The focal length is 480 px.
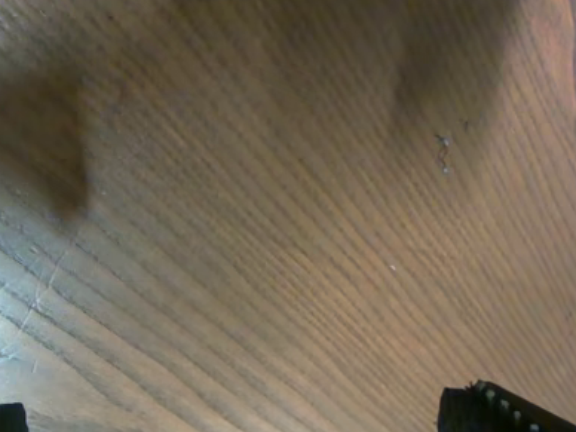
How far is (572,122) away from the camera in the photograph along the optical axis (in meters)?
0.192

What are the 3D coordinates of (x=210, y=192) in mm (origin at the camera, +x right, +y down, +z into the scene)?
(-23, -7, 136)

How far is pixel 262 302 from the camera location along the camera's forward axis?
16.0 cm

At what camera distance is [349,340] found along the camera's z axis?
186 mm

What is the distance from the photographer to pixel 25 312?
0.124 metres

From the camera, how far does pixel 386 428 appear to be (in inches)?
8.63

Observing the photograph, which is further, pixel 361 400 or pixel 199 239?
pixel 361 400

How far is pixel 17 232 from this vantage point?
11.6cm

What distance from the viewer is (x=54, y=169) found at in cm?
11.5

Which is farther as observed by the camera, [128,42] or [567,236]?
[567,236]

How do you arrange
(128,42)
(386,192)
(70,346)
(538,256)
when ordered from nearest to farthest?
(128,42) → (70,346) → (386,192) → (538,256)

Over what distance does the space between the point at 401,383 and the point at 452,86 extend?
0.122 meters

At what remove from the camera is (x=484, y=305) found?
0.700ft

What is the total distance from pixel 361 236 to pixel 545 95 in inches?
3.18

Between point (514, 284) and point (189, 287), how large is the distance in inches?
5.68

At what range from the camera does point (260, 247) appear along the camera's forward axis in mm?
151

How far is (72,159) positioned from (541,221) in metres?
0.180

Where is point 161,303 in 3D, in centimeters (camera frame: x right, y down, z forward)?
(-3.9, 2.7, 14.3)

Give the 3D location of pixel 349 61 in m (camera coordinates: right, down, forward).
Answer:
(0.017, -0.043, 0.141)

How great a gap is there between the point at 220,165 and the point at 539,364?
204mm

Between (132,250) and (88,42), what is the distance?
5.6 cm

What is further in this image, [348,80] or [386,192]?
[386,192]

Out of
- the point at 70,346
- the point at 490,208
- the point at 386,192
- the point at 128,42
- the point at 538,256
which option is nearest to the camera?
the point at 128,42
